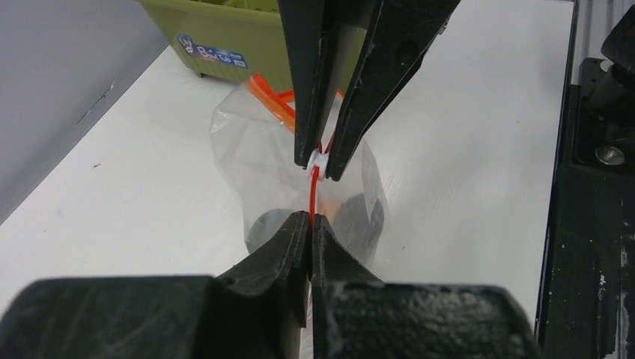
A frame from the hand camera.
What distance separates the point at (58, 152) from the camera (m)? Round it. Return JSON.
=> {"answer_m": 0.54}
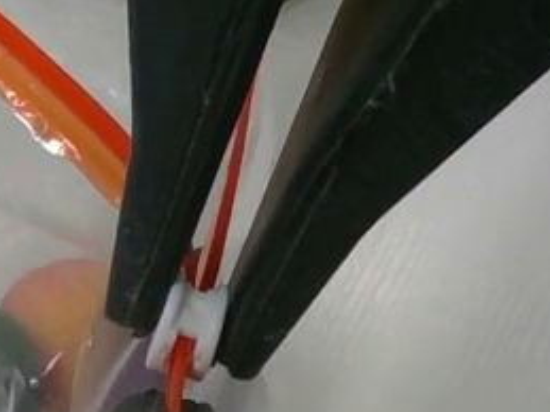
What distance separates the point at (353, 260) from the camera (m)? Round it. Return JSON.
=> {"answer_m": 0.42}
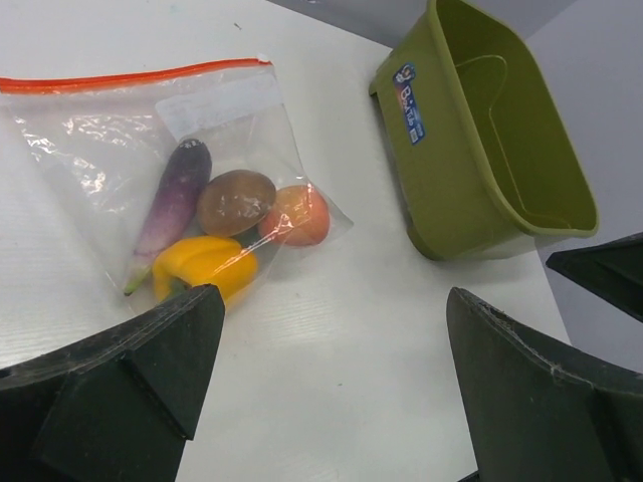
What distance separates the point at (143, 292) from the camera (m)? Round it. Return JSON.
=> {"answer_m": 0.40}
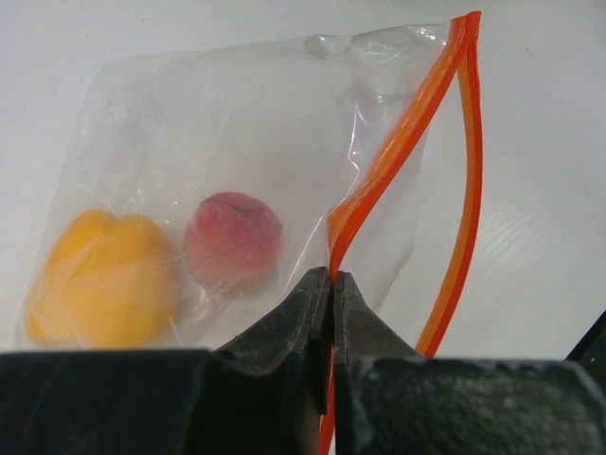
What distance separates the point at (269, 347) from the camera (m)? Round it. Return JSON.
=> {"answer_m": 0.08}
